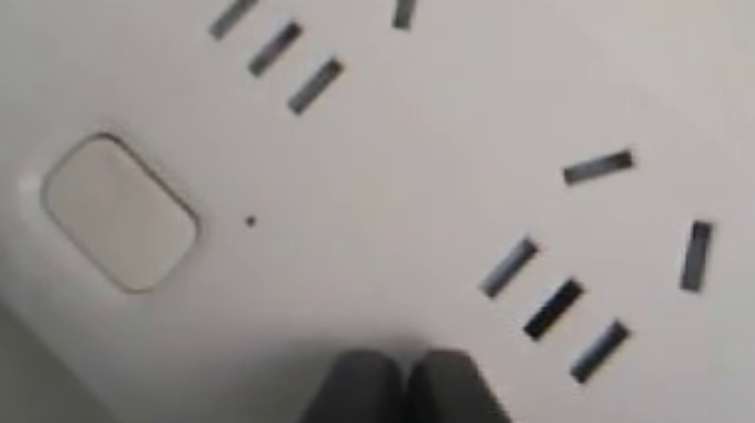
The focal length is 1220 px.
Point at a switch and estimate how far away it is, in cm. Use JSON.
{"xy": [120, 213], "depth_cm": 13.2}
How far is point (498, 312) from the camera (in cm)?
12.5
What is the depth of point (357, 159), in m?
0.13
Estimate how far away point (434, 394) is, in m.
0.11
